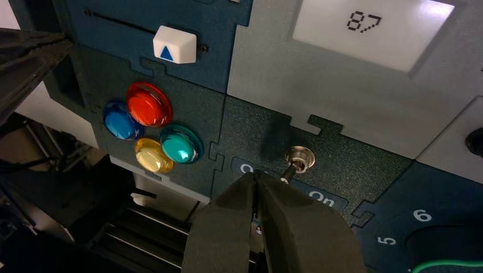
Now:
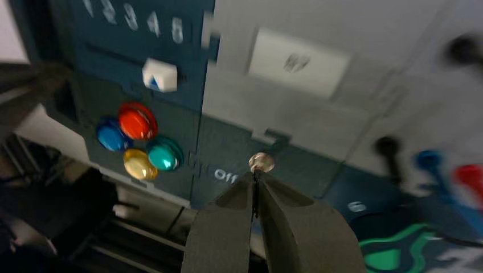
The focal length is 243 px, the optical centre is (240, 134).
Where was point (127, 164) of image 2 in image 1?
[139, 155]
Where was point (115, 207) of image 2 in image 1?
[132, 195]
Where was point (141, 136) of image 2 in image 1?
[154, 123]
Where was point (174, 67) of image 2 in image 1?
[193, 34]
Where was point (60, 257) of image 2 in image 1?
[77, 244]
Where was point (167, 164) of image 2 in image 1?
[184, 156]
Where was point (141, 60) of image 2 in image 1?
[151, 26]
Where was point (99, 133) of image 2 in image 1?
[107, 119]
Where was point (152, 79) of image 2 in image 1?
[166, 50]
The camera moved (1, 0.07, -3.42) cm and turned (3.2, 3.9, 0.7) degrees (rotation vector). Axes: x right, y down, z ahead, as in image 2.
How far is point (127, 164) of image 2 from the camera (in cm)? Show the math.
Same point in image 1: (139, 155)
Lens distortion: small
With the camera's turn undone = (139, 155) rotated by (-3.2, -3.9, -0.7) degrees = (119, 171)
Parallax in x = 119 - 127 = -8 px, too small to triangulate
Depth ≈ 21.5 cm
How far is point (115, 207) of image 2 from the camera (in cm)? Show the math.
Same point in image 1: (132, 195)
Lens distortion: small
With the camera's turn undone = (132, 195) rotated by (-3.2, -3.9, -0.7) degrees = (110, 213)
Parallax in y = 213 - 207 = 6 px, too small to triangulate
Depth ≈ 47.2 cm
